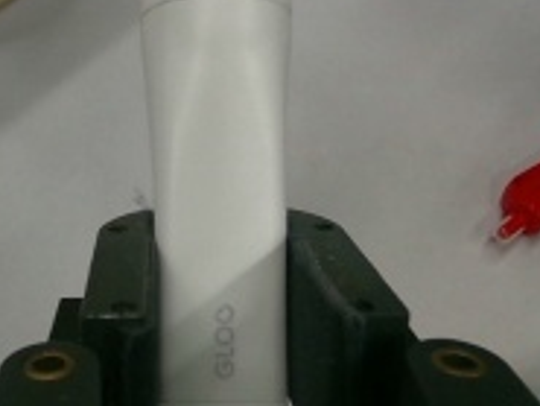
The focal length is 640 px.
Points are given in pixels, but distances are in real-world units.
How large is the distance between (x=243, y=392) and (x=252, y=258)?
0.02m

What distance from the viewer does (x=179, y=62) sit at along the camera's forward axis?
3.18 inches

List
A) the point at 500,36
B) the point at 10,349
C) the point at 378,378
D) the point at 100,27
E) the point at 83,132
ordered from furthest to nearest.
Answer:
1. the point at 500,36
2. the point at 100,27
3. the point at 83,132
4. the point at 10,349
5. the point at 378,378

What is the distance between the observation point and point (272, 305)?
3.21 inches

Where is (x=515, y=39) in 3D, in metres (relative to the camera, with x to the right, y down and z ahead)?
(0.084, -0.057, 0.241)

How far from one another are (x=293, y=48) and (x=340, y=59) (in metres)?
0.02

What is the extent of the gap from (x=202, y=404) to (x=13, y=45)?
0.501ft

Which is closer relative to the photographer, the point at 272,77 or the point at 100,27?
the point at 272,77

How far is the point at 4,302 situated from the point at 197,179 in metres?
0.10

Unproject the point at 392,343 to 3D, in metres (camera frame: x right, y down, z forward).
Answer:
(0.012, 0.015, 0.068)

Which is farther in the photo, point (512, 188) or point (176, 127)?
point (512, 188)

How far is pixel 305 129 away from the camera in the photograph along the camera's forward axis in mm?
200

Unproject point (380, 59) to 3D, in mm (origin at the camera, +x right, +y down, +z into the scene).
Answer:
(36, -48, 222)

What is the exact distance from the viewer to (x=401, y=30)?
231 mm

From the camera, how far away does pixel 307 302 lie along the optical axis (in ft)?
0.25

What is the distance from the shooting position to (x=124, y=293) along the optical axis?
6.9 centimetres

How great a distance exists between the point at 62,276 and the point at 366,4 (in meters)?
0.15

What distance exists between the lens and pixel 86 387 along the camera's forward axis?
5.7 cm

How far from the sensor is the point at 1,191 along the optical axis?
0.17m

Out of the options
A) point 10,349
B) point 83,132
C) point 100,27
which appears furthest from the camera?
point 100,27

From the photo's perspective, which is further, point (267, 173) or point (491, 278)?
point (491, 278)

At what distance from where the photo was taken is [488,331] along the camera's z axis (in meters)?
0.18

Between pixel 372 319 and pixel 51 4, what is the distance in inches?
6.95
